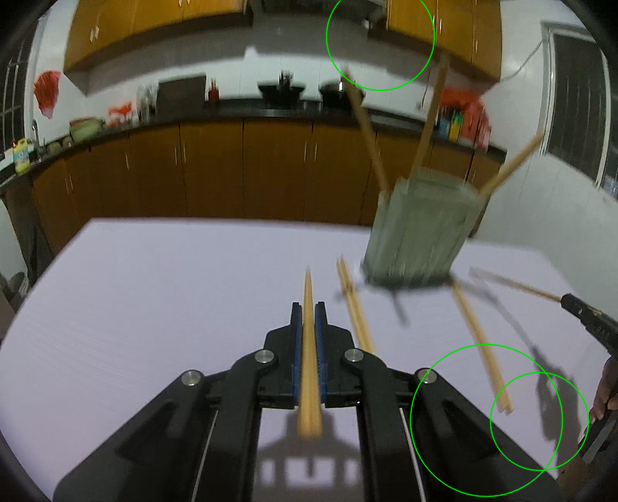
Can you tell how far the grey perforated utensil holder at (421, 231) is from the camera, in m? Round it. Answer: 0.25 meters
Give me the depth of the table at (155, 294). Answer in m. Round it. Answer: 0.25 meters
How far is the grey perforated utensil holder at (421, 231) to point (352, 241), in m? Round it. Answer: 0.15 meters
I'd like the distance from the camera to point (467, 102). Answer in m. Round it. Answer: 1.36 meters
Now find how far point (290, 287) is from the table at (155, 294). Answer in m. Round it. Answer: 0.18 meters
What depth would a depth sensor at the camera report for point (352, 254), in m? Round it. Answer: 0.37 meters
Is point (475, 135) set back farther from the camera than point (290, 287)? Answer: yes
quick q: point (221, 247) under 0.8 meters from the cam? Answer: yes
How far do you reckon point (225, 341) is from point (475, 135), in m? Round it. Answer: 2.14 meters
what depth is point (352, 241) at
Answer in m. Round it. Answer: 0.39 meters
